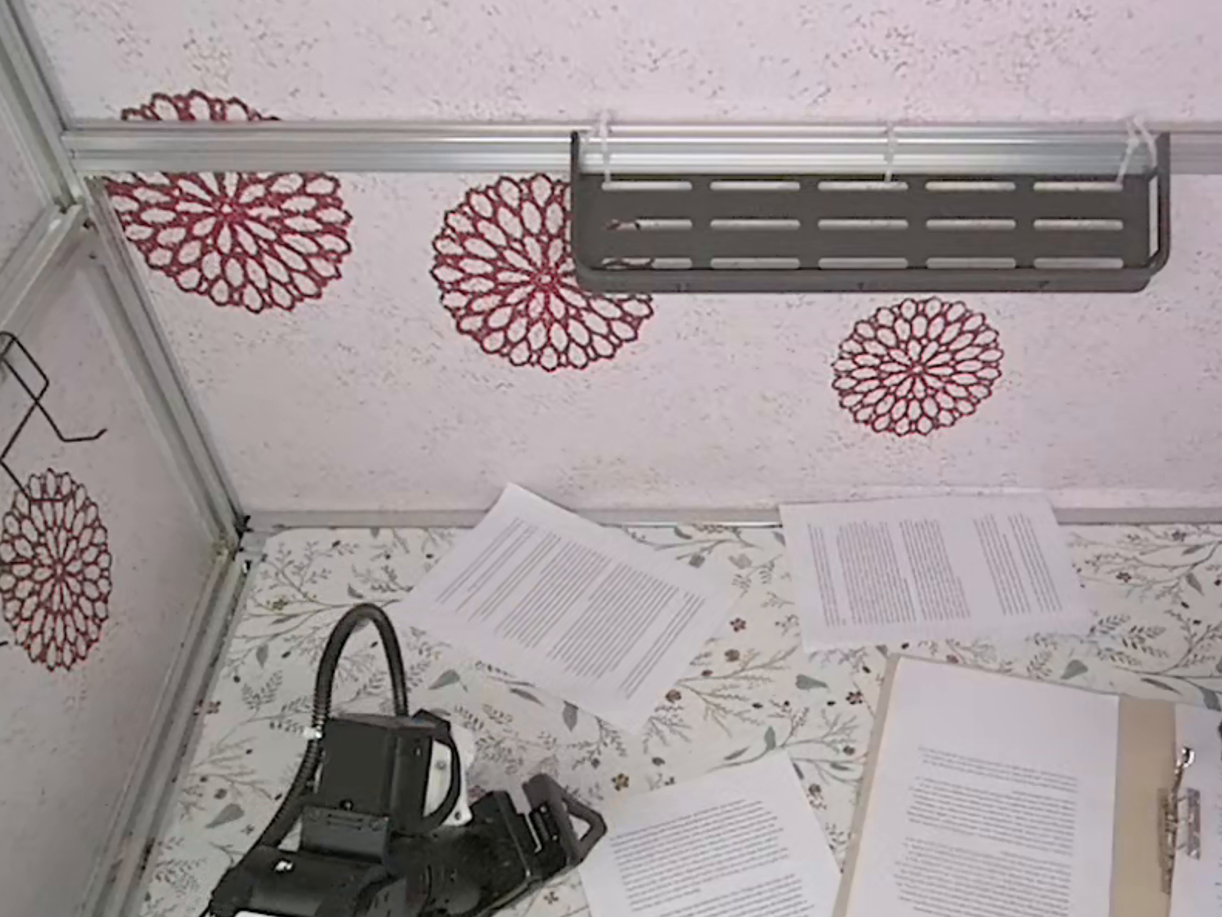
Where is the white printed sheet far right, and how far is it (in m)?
(863, 570), 1.191 m
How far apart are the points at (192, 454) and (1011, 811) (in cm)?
88.4
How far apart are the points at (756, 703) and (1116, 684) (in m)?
0.347
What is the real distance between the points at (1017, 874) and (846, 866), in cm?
14.4
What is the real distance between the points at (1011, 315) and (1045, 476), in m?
0.212
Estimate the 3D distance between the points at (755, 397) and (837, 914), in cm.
52.3
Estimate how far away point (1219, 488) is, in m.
1.264
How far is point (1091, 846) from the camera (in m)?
0.982
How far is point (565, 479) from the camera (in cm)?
124.4
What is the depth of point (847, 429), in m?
1.210
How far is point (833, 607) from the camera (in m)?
1.165
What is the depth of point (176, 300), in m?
1.066
